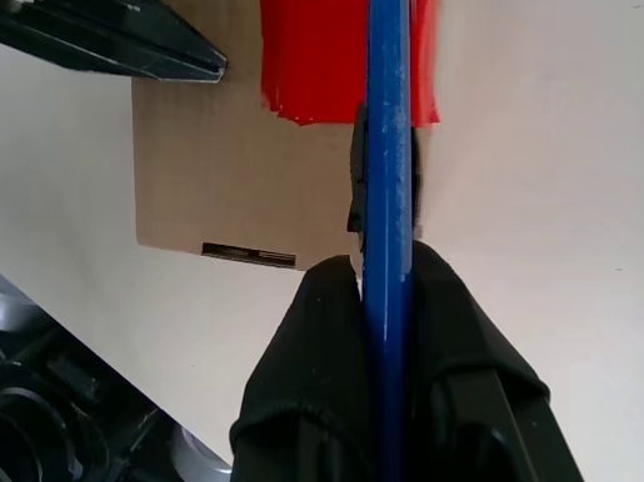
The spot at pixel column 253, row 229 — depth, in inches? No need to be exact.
Depth: 6 inches.

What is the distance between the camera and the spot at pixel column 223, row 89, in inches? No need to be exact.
It's roughly 6 inches from the lens.

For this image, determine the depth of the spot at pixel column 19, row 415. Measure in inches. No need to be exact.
Roughly 13 inches.

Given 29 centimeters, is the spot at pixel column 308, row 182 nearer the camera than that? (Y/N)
Y.

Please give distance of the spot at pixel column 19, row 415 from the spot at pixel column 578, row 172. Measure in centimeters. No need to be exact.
My estimate is 37 centimeters.

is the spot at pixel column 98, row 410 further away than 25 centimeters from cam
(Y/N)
Y.

